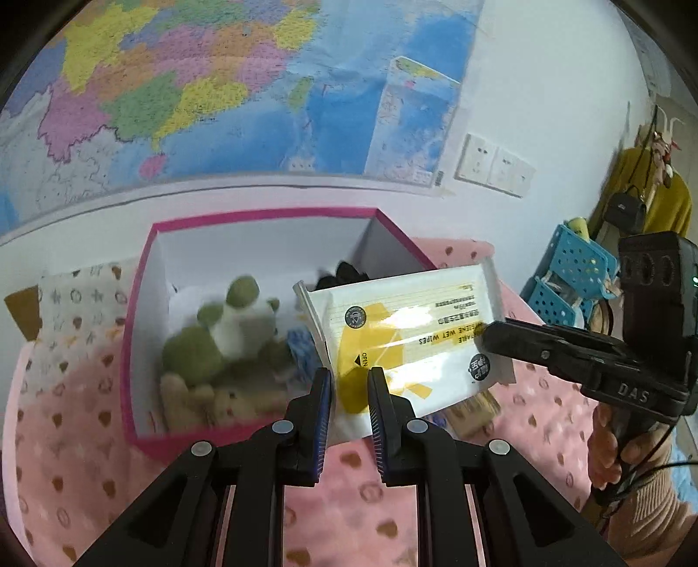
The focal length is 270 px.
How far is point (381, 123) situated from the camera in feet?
0.973

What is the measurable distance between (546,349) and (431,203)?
1.237 feet

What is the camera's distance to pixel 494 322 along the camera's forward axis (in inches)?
5.84

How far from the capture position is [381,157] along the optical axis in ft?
1.095

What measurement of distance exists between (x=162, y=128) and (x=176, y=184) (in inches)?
2.95

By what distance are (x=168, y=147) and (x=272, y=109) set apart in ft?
0.417

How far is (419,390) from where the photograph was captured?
13.6 centimetres

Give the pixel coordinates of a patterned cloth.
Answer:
(78, 305)

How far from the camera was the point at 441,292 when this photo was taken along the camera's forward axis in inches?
5.89

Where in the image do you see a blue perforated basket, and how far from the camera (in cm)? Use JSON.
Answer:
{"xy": [572, 271], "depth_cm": 66.7}

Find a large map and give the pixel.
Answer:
(196, 87)

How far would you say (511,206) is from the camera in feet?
1.690

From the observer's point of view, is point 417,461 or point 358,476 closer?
point 417,461

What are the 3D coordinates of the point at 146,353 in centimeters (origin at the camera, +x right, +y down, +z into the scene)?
(-17.1, 3.9, 17.6)

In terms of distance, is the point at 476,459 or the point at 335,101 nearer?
the point at 476,459

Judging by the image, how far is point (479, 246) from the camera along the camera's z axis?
0.523m

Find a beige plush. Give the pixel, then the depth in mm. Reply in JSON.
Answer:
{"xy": [205, 401], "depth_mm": 190}

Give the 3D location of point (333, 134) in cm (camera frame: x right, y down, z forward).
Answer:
(-2.1, -21.6, 28.6)

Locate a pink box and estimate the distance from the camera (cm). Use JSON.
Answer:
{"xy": [144, 279], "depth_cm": 19.6}

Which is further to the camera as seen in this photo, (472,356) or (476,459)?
(472,356)

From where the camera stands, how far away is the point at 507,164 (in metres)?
0.418
